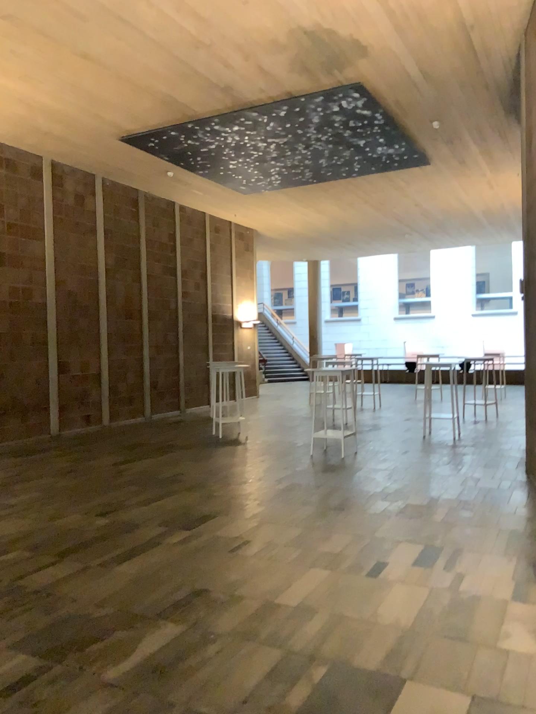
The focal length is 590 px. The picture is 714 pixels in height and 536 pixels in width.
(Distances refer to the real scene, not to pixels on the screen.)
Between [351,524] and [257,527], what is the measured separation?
30.6 inches

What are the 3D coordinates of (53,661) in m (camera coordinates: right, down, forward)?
(-1.05, 1.49, 2.89)

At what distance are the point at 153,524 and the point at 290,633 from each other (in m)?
2.11

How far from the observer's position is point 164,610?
3.41 m

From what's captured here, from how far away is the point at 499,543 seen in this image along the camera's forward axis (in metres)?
4.36

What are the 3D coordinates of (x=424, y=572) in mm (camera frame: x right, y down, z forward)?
(1022, 1429, 3908)

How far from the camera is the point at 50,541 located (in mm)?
4539

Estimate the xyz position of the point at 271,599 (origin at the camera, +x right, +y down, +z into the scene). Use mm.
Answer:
(10, 1461, 3541)

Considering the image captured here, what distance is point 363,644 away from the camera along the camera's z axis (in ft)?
9.83

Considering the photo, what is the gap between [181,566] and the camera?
409cm

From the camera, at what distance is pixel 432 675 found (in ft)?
8.90

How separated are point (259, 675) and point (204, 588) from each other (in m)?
1.04

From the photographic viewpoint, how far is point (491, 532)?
15.0 ft

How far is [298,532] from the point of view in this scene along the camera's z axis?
15.4 ft

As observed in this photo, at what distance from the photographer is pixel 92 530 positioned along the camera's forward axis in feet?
15.7
